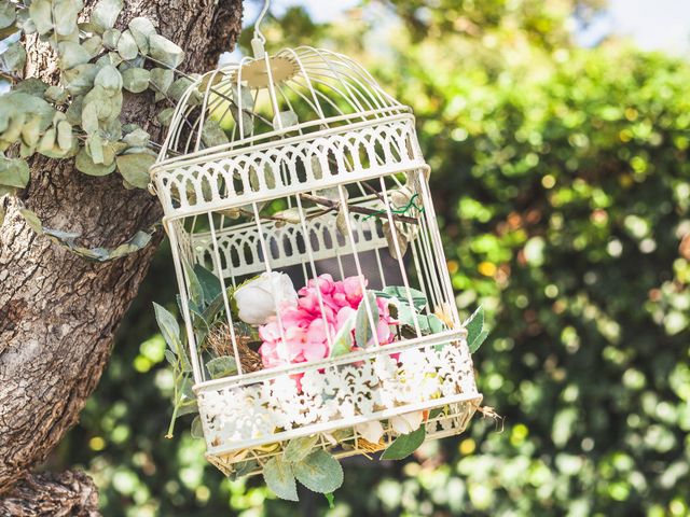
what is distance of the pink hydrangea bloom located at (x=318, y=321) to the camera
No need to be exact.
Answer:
The depth is 103 centimeters.
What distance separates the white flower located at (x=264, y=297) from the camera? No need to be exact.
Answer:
Approximately 107 centimeters.
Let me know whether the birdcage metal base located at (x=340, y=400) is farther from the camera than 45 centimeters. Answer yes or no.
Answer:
yes
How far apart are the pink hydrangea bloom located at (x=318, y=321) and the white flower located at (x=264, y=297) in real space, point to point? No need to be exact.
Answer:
Around 6 centimeters, point to point.
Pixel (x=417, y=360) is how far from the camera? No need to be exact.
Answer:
That's 102 centimeters.
